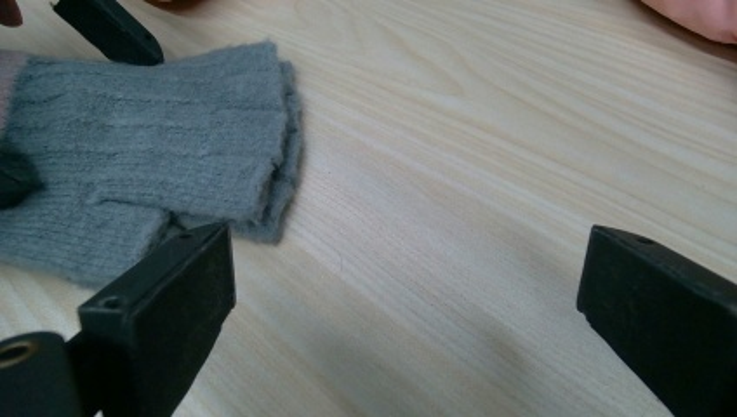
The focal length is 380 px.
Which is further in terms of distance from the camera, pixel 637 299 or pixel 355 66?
pixel 355 66

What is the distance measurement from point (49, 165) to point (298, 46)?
122 millimetres

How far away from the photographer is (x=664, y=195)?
0.480 feet

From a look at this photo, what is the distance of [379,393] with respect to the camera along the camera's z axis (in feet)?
0.37

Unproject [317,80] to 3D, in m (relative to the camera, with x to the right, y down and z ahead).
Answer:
(-0.025, -0.062, 0.183)

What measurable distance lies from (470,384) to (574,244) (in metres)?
0.06

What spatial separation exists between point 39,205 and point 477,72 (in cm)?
18.9

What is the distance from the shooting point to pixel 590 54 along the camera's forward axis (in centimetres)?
19.0

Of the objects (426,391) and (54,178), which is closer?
(426,391)

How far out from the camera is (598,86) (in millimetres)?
178

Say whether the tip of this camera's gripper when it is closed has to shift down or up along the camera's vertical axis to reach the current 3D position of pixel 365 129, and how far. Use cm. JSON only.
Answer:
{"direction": "up", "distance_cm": 4.1}

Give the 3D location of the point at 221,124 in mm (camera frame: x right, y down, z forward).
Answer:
(-58, -34, 151)

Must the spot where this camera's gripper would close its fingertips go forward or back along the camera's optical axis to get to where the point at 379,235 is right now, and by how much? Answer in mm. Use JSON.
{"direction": "forward", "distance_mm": 28}

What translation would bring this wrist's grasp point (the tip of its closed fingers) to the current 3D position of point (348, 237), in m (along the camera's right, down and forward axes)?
(-0.016, 0.004, 0.028)

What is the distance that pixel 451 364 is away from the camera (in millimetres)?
117

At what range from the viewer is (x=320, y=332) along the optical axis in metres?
0.12

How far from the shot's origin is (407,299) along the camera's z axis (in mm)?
128

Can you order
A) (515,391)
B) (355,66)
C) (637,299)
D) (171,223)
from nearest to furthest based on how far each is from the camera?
1. (637,299)
2. (515,391)
3. (171,223)
4. (355,66)

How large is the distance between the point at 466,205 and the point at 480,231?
0.01 meters

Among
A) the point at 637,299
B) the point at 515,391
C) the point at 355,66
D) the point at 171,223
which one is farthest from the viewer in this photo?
the point at 355,66

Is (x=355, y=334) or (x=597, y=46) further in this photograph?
(x=597, y=46)

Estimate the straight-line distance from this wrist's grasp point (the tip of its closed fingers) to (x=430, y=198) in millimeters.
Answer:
40

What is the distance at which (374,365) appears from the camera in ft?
0.39

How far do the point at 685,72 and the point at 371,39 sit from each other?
0.15 metres

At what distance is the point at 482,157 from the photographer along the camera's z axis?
158 millimetres

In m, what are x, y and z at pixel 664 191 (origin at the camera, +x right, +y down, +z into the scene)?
(0.117, -0.006, 0.147)

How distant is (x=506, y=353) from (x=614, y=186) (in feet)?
0.27
